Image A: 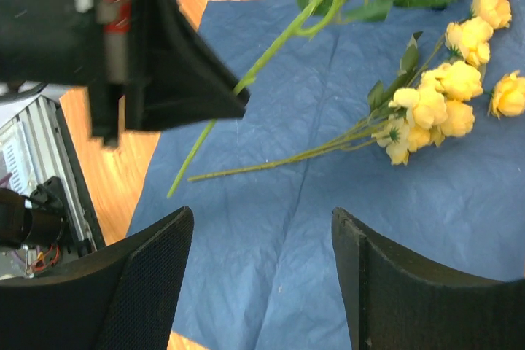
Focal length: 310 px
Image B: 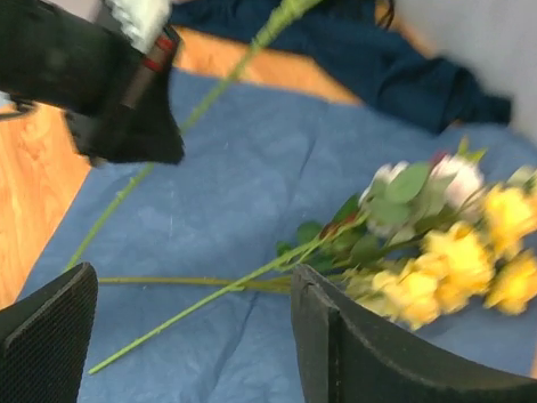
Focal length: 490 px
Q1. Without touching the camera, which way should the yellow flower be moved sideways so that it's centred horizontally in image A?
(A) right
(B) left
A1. (B)

